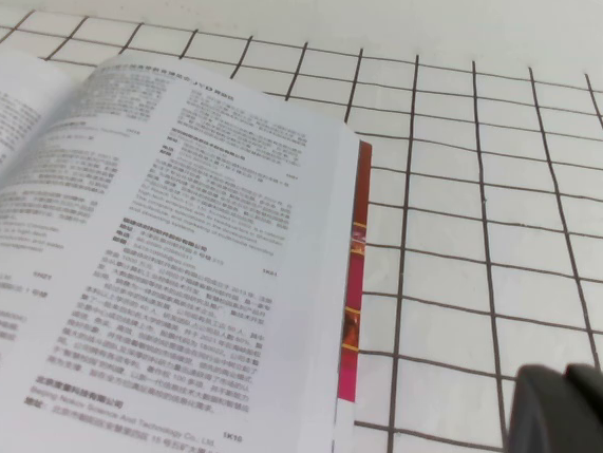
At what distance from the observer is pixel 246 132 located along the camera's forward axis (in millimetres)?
415

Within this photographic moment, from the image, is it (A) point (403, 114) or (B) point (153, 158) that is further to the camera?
(A) point (403, 114)

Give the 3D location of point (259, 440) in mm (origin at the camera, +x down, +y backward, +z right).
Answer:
(88, -262, -17)

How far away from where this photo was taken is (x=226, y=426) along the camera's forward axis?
26.6cm

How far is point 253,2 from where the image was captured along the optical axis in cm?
57.1

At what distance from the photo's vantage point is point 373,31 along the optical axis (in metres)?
0.575

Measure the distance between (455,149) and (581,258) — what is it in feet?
0.411

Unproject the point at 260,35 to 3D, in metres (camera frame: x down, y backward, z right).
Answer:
(-0.173, -0.587, -0.037)

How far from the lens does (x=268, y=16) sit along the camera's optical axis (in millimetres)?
577

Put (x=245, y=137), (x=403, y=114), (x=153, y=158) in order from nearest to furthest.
(x=153, y=158) < (x=245, y=137) < (x=403, y=114)

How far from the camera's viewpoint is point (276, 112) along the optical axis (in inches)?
17.72

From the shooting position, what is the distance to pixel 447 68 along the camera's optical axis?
56.8 centimetres

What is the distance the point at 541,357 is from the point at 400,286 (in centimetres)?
8.0

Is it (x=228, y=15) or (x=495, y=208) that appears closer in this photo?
(x=495, y=208)

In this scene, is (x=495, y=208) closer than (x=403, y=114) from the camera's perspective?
Yes

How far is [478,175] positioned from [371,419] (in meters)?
0.220

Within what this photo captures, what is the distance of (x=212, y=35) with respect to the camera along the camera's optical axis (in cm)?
58.2

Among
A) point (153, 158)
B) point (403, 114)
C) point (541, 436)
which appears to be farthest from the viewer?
point (403, 114)

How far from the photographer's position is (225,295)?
320 millimetres

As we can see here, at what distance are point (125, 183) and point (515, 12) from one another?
1.250ft

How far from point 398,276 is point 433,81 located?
24.8cm

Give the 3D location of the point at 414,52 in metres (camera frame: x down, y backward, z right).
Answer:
(-0.157, -0.582, 0.102)

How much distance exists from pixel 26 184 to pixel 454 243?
9.52 inches
